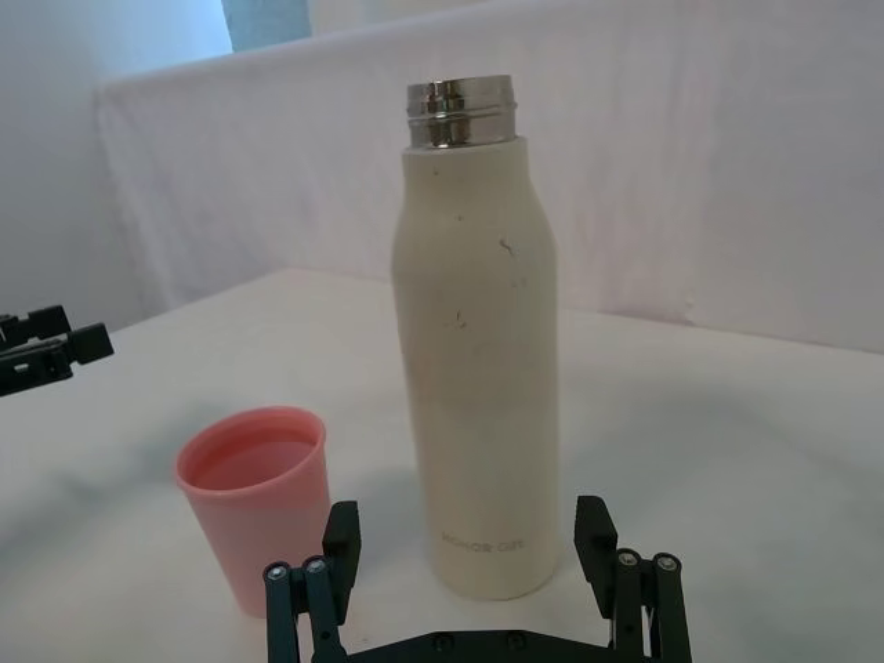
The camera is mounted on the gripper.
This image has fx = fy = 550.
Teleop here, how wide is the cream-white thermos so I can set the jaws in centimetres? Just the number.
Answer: 6.2
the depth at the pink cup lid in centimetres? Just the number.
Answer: 22.2
